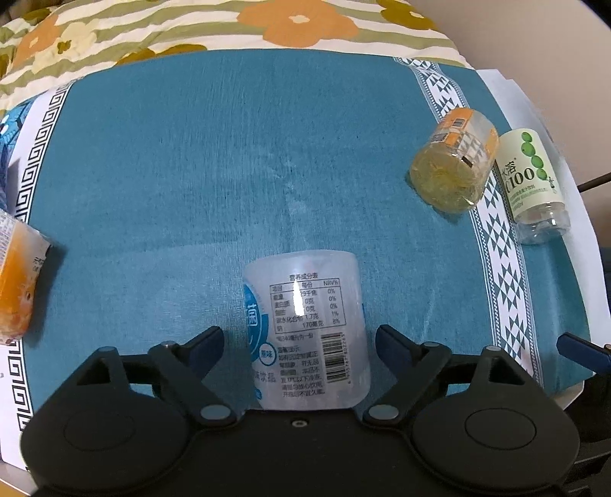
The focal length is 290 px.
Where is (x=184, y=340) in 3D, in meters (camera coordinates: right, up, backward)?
(-0.072, -0.047, -0.164)

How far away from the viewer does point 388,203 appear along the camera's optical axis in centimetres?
20.7

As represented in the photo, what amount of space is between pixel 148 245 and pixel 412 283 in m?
0.187

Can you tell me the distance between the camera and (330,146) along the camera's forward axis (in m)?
0.211

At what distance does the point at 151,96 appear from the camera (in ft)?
0.654

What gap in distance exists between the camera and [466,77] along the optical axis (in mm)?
279

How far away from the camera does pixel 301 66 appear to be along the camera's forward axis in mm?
230

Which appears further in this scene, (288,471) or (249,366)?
(249,366)

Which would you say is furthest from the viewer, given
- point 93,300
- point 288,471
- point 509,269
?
point 509,269

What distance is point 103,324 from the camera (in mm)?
156

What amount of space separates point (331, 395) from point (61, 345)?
18.8 cm

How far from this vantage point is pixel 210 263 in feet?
0.582

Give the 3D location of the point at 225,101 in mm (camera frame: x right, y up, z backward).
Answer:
(-63, 139, -207)

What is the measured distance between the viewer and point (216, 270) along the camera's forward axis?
0.177 meters

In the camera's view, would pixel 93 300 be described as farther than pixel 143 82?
No

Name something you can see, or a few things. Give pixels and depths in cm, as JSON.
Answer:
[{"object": "frosted cup", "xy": [305, 328], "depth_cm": 11.5}]

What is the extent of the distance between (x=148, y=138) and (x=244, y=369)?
7.47 inches

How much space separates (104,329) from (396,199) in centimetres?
23.3
